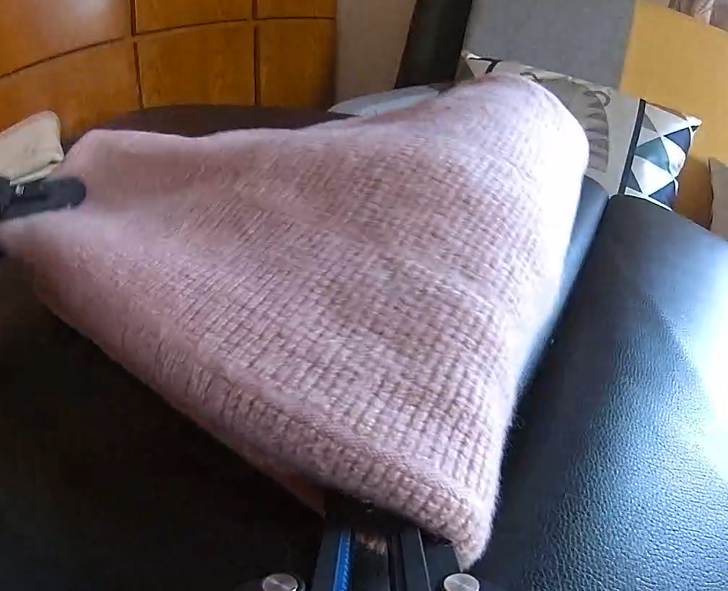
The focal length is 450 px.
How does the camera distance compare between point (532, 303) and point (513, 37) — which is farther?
point (513, 37)

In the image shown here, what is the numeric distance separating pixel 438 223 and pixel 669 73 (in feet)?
3.142

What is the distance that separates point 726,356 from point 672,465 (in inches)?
4.99

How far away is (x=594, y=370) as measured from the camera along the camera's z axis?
0.677 ft

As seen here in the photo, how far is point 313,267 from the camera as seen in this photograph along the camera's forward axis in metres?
0.138

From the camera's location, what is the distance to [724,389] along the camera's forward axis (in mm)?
195

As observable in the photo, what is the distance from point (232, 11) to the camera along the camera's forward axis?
924 millimetres

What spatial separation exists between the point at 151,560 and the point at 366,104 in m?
0.752

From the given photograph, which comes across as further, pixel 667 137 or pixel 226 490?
pixel 667 137

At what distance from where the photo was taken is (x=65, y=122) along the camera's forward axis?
0.685m

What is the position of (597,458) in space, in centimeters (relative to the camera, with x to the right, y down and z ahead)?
(9.9, 6.5, 16.0)

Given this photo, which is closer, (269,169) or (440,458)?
(440,458)

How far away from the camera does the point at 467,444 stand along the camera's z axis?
0.329ft

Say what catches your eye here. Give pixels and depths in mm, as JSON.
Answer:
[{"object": "pink knitted garment", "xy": [324, 280], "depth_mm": 133}]

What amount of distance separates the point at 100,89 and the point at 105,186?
771 mm

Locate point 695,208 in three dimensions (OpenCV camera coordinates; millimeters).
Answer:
(667, -216, 716)

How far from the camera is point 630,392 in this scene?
192 millimetres

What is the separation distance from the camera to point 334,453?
9.7 centimetres
